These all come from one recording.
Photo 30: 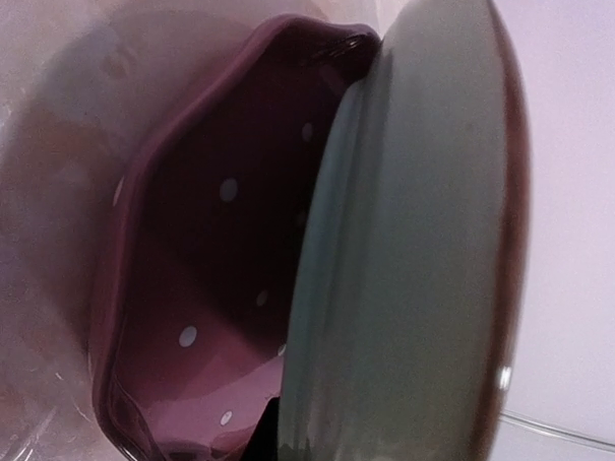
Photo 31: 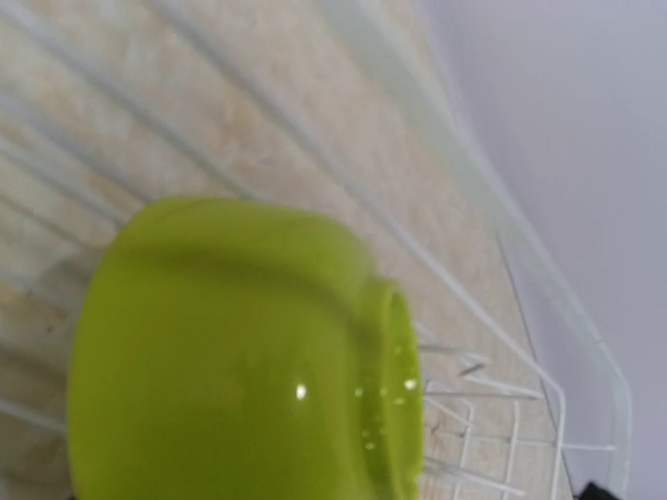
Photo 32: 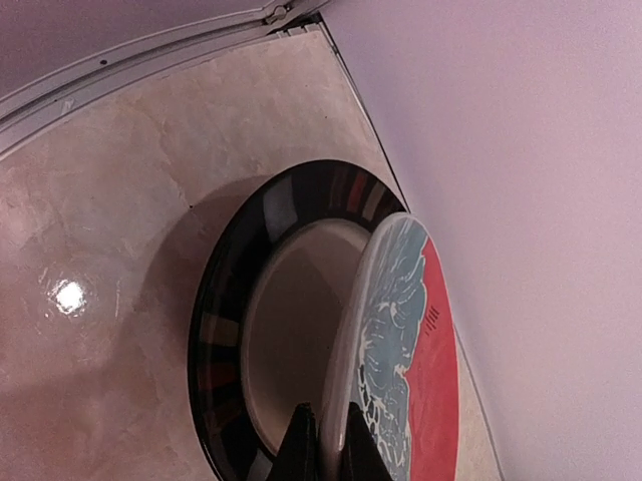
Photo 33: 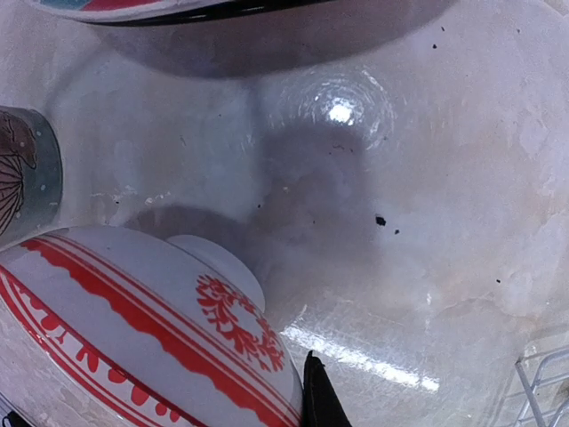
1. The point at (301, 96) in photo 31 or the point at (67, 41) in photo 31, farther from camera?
The point at (301, 96) in photo 31
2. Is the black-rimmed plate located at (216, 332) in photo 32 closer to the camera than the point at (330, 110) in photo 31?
Yes
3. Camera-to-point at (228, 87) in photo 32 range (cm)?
Approximately 21.0 cm
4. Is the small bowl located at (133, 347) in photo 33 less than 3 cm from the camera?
No
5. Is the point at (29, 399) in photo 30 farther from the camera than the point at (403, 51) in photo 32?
No
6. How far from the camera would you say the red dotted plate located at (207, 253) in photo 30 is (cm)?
Approximately 9.8 cm
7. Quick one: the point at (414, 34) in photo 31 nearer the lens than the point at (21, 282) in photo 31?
No
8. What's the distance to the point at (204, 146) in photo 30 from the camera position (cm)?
Approximately 8.8 cm
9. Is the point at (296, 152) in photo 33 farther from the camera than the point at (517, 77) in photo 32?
No
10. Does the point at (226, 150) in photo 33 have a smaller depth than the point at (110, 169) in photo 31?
Yes
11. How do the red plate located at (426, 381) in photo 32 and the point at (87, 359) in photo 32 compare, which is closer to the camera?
The point at (87, 359) in photo 32
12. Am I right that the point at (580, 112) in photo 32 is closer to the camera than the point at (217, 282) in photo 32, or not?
No
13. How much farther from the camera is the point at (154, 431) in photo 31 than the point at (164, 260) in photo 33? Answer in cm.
3.2 cm
